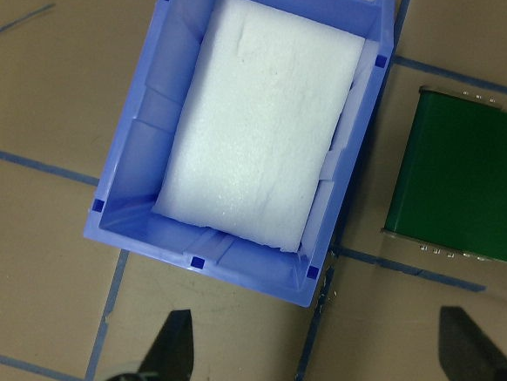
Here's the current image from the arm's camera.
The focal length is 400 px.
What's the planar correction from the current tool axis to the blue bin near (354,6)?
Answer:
Right: 6 centimetres; up: 20 centimetres
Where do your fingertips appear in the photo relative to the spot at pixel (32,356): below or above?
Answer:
Above
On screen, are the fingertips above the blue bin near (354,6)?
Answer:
No
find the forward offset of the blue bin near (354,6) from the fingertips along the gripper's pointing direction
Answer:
28 centimetres
